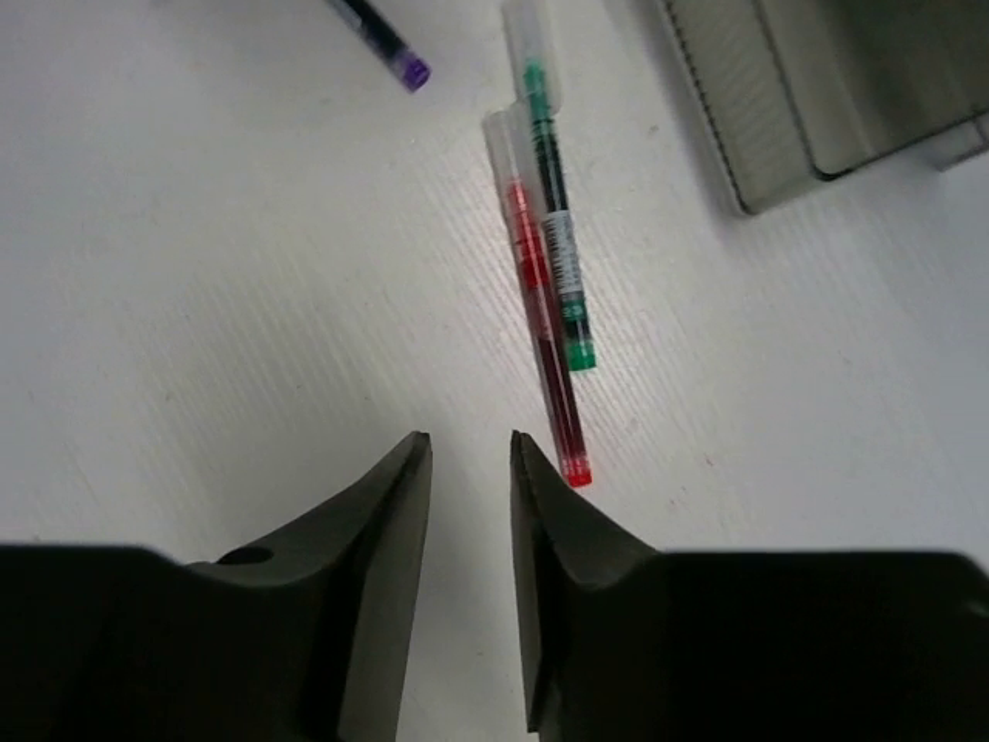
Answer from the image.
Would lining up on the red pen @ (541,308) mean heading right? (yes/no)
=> yes
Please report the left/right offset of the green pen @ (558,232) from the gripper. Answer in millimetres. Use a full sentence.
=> The left/right displacement of the green pen @ (558,232) relative to the tool tip is 29 millimetres right.
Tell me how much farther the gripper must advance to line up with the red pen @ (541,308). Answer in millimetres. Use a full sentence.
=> The along-axis distance from the fingertips to the red pen @ (541,308) works out to 79 millimetres.
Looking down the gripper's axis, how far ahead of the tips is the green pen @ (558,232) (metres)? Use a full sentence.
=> Measured along the approach axis, the fingertips are short of the green pen @ (558,232) by 0.10 metres.
